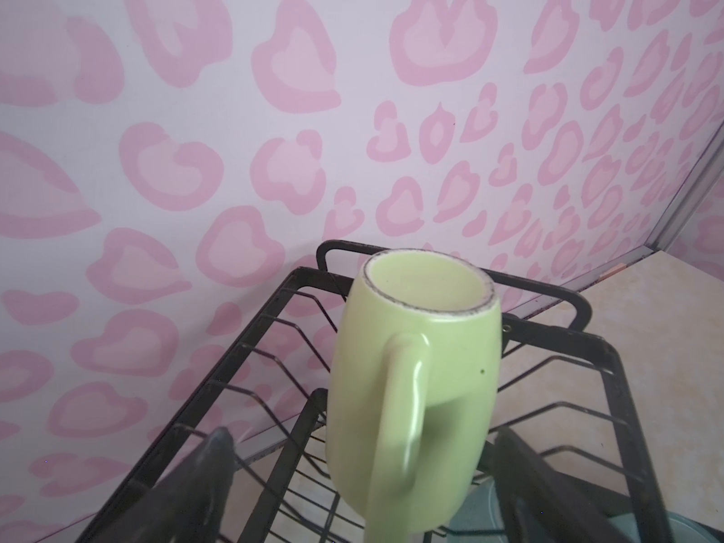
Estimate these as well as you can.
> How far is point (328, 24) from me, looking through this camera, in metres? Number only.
0.202
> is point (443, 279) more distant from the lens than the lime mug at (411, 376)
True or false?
True
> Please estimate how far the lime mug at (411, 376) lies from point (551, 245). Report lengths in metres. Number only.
0.487
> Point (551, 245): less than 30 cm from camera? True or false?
False
